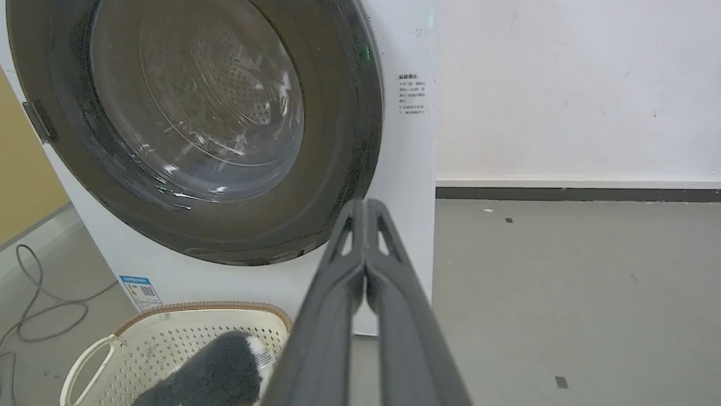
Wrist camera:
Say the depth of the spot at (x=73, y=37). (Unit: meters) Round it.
0.41
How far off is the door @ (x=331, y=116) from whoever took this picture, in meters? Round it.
0.38
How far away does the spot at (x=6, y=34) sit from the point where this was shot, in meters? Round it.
0.43
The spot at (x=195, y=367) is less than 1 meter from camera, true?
Yes
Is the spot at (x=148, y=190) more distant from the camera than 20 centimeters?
Yes
